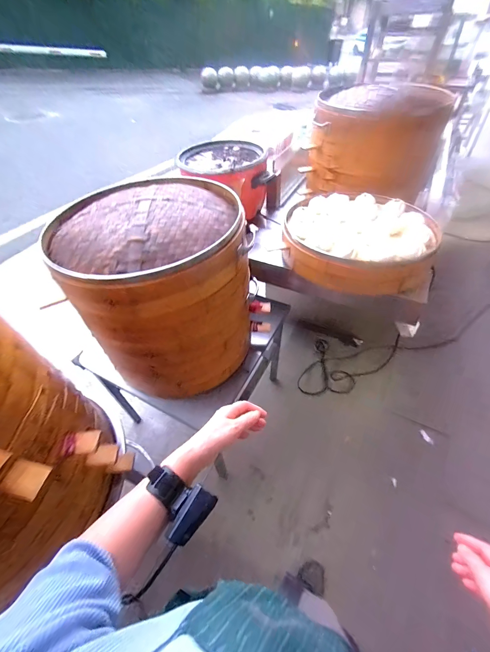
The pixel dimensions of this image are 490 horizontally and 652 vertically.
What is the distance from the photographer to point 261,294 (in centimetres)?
164.8

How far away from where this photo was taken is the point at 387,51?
191.4 centimetres

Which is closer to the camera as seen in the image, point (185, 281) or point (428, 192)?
point (185, 281)

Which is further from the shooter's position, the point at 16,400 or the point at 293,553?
the point at 293,553

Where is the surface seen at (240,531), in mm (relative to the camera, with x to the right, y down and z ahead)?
(-19, 801, 1106)

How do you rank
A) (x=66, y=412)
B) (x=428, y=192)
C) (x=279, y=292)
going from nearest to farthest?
(x=66, y=412)
(x=428, y=192)
(x=279, y=292)

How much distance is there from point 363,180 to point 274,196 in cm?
36.1

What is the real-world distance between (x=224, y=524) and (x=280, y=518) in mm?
222

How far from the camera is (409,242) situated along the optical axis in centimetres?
85.8

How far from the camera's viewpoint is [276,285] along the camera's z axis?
1.70 m

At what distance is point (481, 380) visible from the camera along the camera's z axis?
1.42 metres

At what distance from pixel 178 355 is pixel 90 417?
9.68 inches

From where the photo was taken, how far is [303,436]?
4.872 feet

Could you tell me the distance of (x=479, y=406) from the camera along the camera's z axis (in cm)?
138.4

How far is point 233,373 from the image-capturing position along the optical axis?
3.115ft

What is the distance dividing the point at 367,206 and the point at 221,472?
1.17 meters

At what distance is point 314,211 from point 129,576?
103.8 centimetres

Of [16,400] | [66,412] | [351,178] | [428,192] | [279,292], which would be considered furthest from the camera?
[279,292]

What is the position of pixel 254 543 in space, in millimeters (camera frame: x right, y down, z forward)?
(37, 827, 1082)

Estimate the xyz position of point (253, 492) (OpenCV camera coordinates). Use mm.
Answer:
(35, 709, 1206)

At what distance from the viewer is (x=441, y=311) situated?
192.2 cm

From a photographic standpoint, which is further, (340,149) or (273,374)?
(273,374)

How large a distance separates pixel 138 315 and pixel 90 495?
1.380ft
